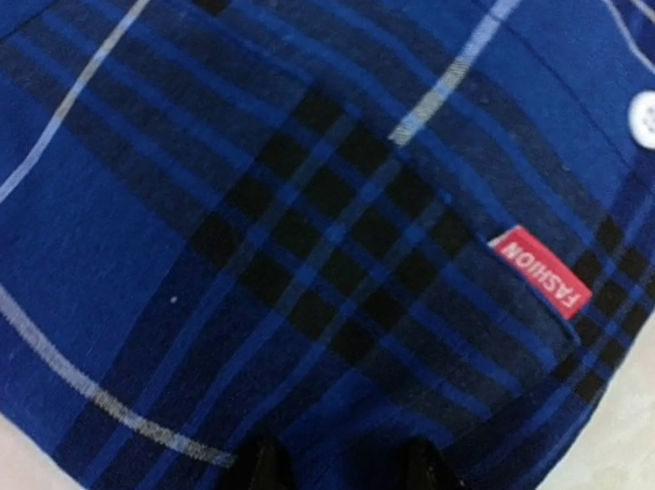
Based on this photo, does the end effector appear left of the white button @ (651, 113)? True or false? True
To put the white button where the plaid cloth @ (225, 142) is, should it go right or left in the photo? Left
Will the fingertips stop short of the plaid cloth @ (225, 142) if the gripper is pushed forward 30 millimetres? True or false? True
